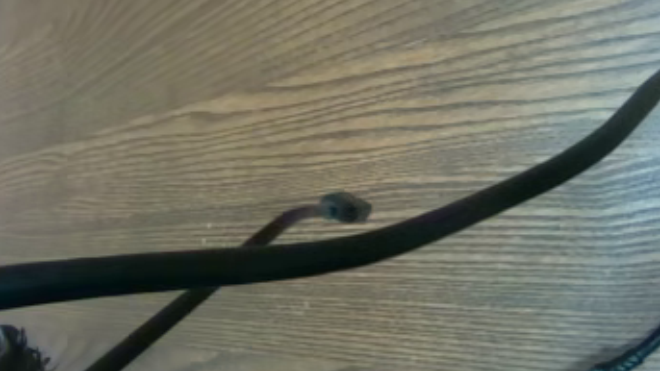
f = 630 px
1. Tell me if pixel (260, 122) is farther away than pixel (431, 189).
Yep.
2. Compute the depth of pixel (587, 122) in camera coordinates. Round it. Tell me briefly.
From the lens, pixel (587, 122) is about 10 inches away.
3. Let me know the depth of pixel (301, 350). Round it. Tell me briefly.
The distance between the lens and pixel (301, 350) is 14 inches.
4. i need the depth for pixel (274, 68)
Round it. Tell me briefly.
Measured from the camera, pixel (274, 68) is 15 inches away.
